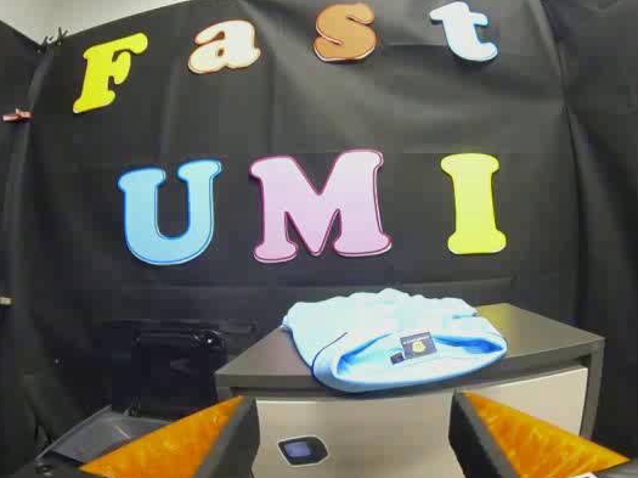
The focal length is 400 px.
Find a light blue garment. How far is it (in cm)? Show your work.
Pixel: (353, 329)
Endpoints: (299, 351), (492, 324)
Span in pixels = √((492 − 299)² + (351 − 324)²) = 195 px
Actual span ≈ 21.7 cm
Distance = focal length × actual span / span in pixels = 400 × 21.7 / 195 = 44.5 cm
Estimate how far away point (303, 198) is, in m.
1.032
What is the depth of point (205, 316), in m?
1.001
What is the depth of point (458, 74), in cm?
106.1
